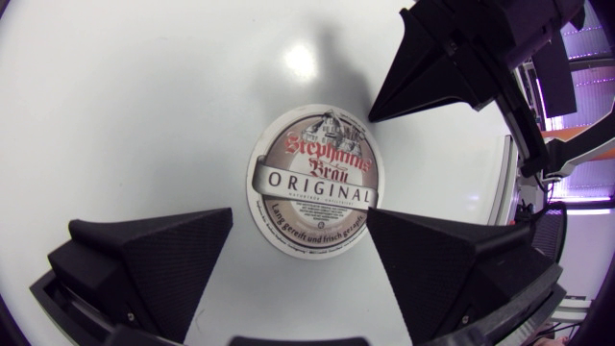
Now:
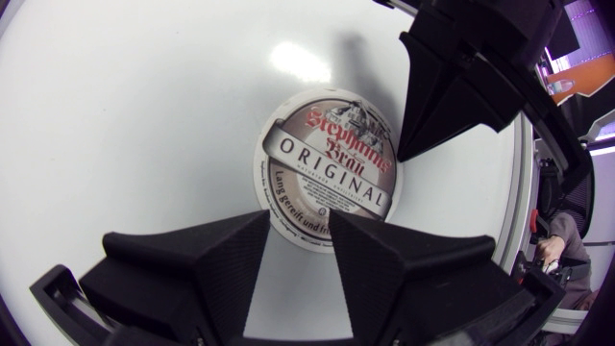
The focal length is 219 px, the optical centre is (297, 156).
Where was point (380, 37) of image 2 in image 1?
hidden
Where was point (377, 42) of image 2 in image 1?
hidden
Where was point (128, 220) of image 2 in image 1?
[269, 115]
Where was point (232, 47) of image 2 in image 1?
[362, 29]
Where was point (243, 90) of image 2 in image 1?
[369, 59]
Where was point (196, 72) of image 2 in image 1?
[341, 33]
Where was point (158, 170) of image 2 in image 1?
[309, 84]
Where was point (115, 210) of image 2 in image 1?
[256, 104]
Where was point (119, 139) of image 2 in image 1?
[276, 49]
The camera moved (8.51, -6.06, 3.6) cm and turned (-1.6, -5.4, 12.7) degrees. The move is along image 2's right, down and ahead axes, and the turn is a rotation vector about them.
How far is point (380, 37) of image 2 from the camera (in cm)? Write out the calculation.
In image 1: hidden, so can't triangulate
Depth by eye ~ 15.2 cm
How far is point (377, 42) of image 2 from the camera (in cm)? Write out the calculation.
In image 1: hidden, so can't triangulate
Depth by eye ~ 15.0 cm
